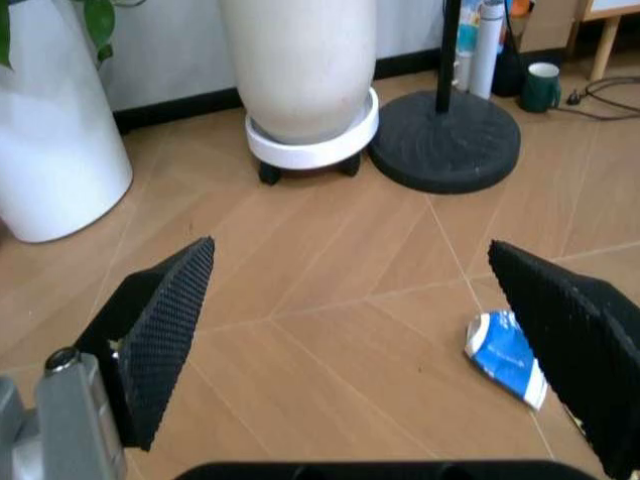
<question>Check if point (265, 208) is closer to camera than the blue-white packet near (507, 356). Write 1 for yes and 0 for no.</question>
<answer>0</answer>
